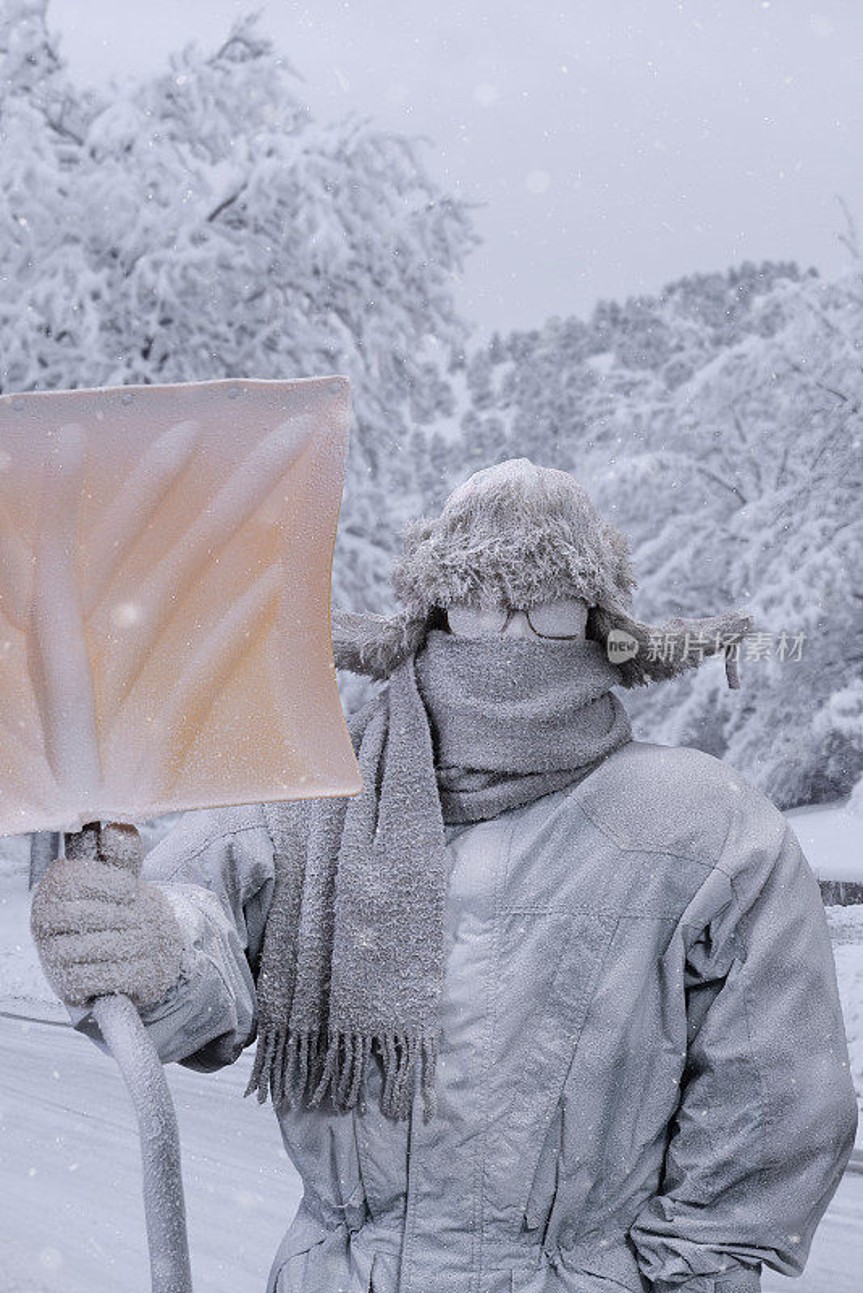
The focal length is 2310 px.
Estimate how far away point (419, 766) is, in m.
2.33
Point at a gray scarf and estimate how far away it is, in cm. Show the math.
Location: (396, 852)
Endpoints: (275, 1099), (532, 639)
Apparent span = √((532 − 275)² + (1099 − 639)²) = 527 px
Actual span ≈ 52.8 cm
Distance = focal length × actual span / apparent span = 2310 × 52.8 / 527 = 231.4 cm
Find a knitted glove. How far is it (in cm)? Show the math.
Location: (105, 922)
Endpoints: (84, 828), (136, 1004)
Apparent span = √((136 − 84)² + (1004 − 828)²) = 184 px
Actual span ≈ 14.9 cm
Distance = focal length × actual span / apparent span = 2310 × 14.9 / 184 = 187.1 cm
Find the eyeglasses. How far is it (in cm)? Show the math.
Location: (537, 618)
Endpoints: (448, 619), (585, 618)
Apparent span = √((585 − 448)² + (619 − 618)²) = 137 px
Actual span ≈ 14.3 cm
Distance = focal length × actual span / apparent span = 2310 × 14.3 / 137 = 241.1 cm
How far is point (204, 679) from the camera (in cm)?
194.2
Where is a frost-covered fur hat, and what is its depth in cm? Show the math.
Location: (526, 571)
Endpoints: (396, 561), (749, 619)
Apparent span = √((749 − 396)² + (619 − 561)²) = 358 px
Actual span ≈ 37.2 cm
Distance = focal length × actual span / apparent span = 2310 × 37.2 / 358 = 240.0 cm
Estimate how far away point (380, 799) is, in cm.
232.3
